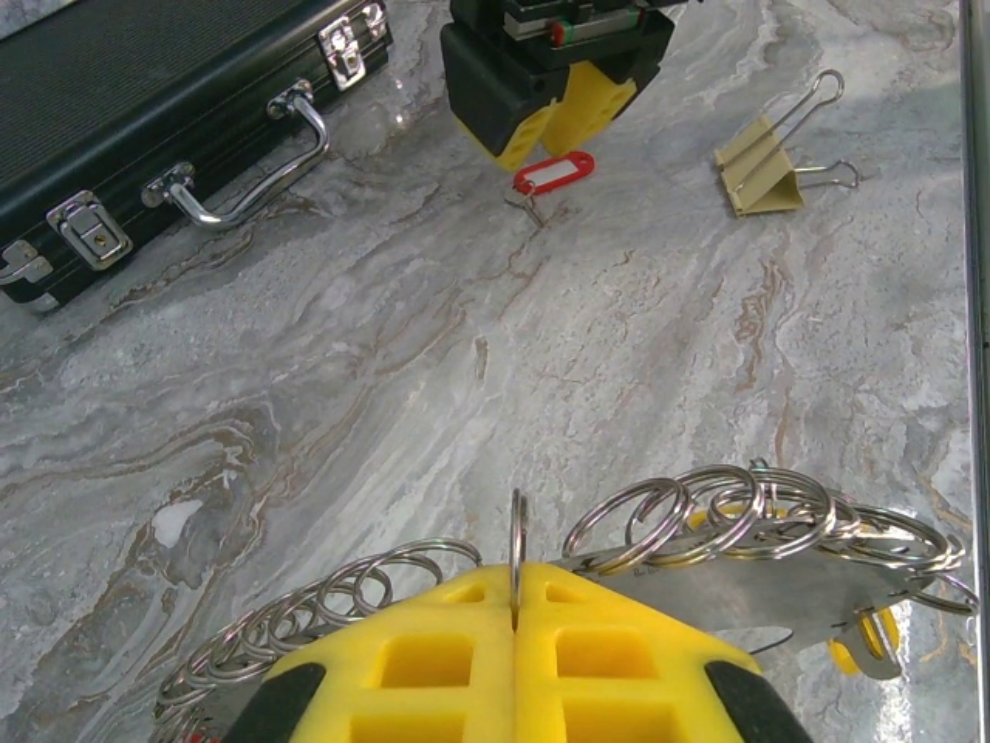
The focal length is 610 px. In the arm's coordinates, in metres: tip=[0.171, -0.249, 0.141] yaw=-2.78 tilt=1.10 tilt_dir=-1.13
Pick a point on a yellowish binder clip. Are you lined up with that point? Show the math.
Yellowish binder clip: at (766, 155)
Where the gripper would land if it went straight down: (572, 719)
Gap right in the picture ≈ 0.114 m
Gap up in the picture ≈ 0.240 m
Picture right, in the arm's axes = (cos(yaw), sin(yaw)) = (cos(-2.78), sin(-2.78)) = (-0.935, -0.354)
Picture up, in the arm's axes = (-sin(yaw), cos(yaw)) = (0.354, -0.935)
Move = gap right * picture right + gap up * picture up = 0.114 * (-0.935, -0.354) + 0.240 * (0.354, -0.935) = (-0.022, -0.265) m
Goal = tip + move = (0.171, -0.249) + (-0.022, -0.265) = (0.149, -0.514) m
Distance to move = sqrt((-0.022)^2 + (-0.265)^2) = 0.266 m
Lined up (within 0.02 m)? 0.266 >= 0.02, so no
